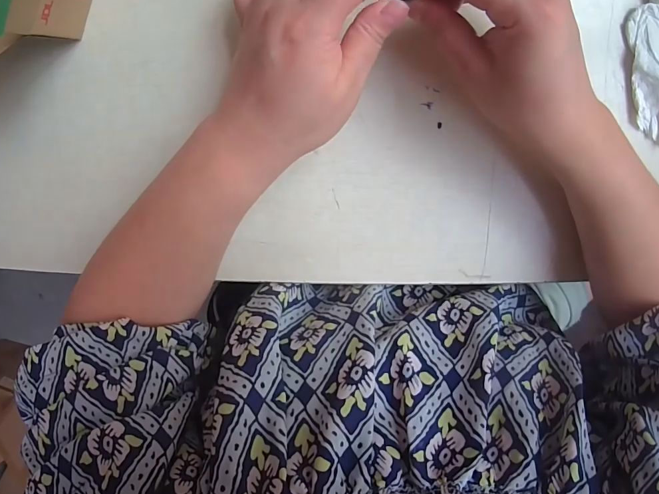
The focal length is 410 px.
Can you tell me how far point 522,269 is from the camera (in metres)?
0.279

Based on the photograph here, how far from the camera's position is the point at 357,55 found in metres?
0.181

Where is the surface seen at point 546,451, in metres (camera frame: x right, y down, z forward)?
(0.122, 0.116, 0.187)

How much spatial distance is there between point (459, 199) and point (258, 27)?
17.1cm

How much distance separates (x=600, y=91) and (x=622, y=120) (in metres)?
0.029

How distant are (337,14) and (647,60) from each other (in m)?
0.228

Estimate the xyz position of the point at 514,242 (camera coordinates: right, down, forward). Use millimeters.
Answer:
(132, -3, 273)

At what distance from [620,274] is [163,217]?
0.907 feet

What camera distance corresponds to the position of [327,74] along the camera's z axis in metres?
0.177

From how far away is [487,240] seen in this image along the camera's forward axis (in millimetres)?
275

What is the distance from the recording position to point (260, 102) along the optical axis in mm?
189

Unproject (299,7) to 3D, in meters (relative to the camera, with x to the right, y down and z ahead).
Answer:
(-0.013, -0.106, 0.160)

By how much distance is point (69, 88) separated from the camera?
0.263 meters

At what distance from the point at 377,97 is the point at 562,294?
1.178 ft

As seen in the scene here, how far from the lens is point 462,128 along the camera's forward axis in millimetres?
252

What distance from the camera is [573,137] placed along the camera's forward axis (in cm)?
16.9

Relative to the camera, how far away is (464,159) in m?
0.259
